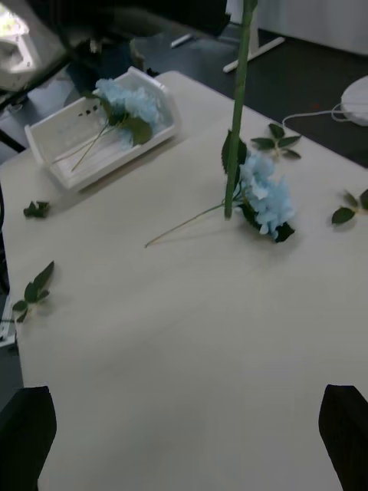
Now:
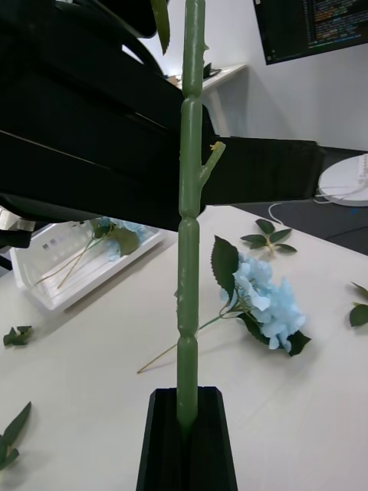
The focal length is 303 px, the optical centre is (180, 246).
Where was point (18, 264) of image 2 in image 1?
[35, 142]
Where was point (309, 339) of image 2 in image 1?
[294, 231]
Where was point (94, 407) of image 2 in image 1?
[108, 268]
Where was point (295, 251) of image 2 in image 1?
[299, 157]
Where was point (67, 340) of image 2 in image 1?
[83, 216]
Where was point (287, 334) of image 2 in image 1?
[276, 224]
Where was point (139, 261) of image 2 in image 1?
[150, 152]
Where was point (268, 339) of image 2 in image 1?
[260, 225]
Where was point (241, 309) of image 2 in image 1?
[242, 200]
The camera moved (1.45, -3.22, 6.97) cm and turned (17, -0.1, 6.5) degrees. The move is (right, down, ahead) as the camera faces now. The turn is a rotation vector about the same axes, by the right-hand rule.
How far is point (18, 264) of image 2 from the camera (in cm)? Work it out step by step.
In image 1: (35, 142)
Lens distortion: small
With the camera's turn undone = (35, 142) rotated by (-17, 0.1, -6.5) degrees = (37, 252)
Shift in x = 37 - 18 = 19 px
Pixels from centre = 37 - 180 = -143 px
Depth = (focal length * move right - pixels from centre * move ahead) / shift = (303 * 1.45 - (-143) * 6.97) / 19 = (439.35 - (-996.71)) / 19 = 1436.06 / 19 = 75.6 cm
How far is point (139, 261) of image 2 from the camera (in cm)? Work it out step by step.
In image 1: (150, 152)
Lens distortion: small
With the camera's turn undone = (150, 152) rotated by (-17, 0.1, -6.5) degrees = (147, 248)
Shift in y = 248 - 261 = -13 px
Pixels from centre = 248 - 246 = 2 px
Depth = (focal length * move down - pixels from centre * move ahead) / shift = (303 * (-3.22) - 2 * 6.97) / (-13) = (-975.66 - 13.94) / (-13) = -989.6 / (-13) = 76.1 cm
